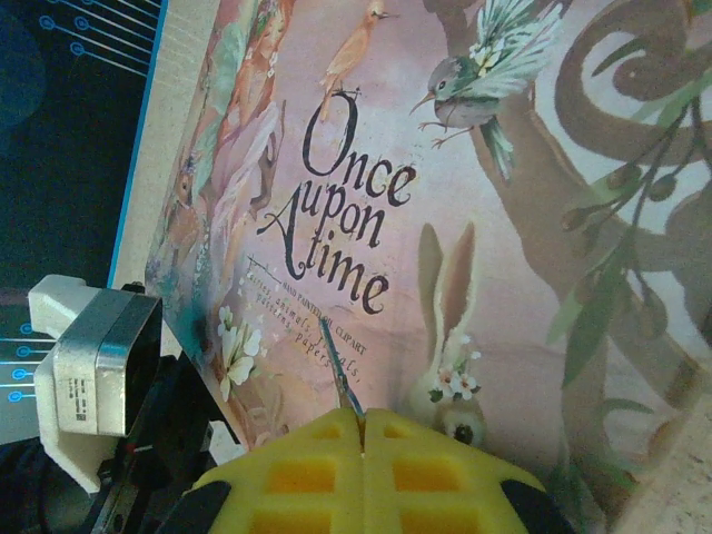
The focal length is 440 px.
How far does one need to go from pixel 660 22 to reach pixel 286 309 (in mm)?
113

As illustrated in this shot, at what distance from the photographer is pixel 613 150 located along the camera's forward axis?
0.072 meters

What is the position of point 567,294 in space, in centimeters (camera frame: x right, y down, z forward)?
(3.6, 0.4, 7.5)

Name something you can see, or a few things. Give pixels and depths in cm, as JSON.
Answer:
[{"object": "key", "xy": [339, 373], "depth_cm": 11.7}, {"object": "pink tin", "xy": [501, 223], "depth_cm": 8.6}]

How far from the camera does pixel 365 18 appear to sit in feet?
0.422

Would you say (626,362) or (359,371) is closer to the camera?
(626,362)

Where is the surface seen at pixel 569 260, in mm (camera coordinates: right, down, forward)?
(37, -2, 76)

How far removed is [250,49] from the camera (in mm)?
184

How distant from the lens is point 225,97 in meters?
0.197

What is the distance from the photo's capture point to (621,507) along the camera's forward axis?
6.6cm

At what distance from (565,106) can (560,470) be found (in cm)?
6.4

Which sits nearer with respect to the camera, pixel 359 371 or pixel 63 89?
pixel 359 371

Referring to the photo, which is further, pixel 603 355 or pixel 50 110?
pixel 50 110

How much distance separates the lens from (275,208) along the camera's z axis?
0.153 meters

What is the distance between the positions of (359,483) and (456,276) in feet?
0.154

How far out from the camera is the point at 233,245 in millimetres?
174

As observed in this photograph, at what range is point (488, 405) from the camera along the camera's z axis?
8.3cm
